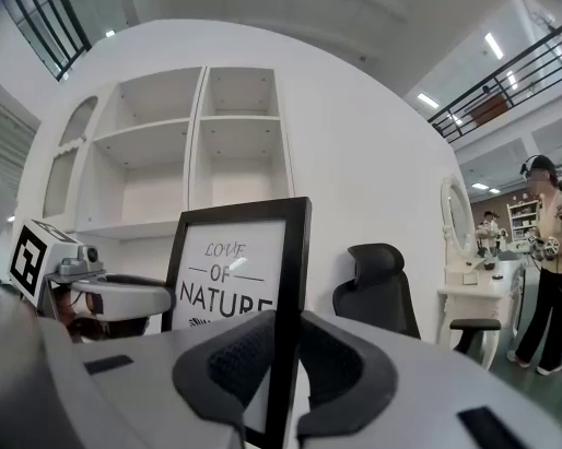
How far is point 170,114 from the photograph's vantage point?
699 mm

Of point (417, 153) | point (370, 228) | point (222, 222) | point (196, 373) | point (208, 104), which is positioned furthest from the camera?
point (417, 153)

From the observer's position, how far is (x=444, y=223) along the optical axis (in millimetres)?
942

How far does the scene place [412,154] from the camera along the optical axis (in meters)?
1.004

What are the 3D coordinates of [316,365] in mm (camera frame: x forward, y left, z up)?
(77, -20, -82)

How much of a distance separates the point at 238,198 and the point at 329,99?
892 mm

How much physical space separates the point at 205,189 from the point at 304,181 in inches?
16.98

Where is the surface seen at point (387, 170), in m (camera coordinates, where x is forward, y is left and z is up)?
(0.887, -0.653, 0.340)

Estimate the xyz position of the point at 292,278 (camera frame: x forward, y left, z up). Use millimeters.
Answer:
(111, -8, -37)

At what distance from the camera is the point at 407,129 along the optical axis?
107.0 cm

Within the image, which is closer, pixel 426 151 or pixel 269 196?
pixel 269 196

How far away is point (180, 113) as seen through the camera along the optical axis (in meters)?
0.710

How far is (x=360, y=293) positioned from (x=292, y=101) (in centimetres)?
106.5

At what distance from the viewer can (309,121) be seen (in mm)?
837

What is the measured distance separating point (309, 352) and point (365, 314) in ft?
1.986

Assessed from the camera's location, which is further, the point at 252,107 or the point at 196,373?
the point at 252,107

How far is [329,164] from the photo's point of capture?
80.0cm

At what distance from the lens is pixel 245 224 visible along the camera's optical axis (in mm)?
134

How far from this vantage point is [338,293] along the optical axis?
53.9 centimetres

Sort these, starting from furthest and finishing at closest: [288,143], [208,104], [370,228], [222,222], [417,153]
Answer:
[417,153] > [370,228] > [208,104] > [288,143] > [222,222]

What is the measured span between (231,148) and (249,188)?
0.629ft

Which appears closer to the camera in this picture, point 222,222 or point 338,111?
point 222,222

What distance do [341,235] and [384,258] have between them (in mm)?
221
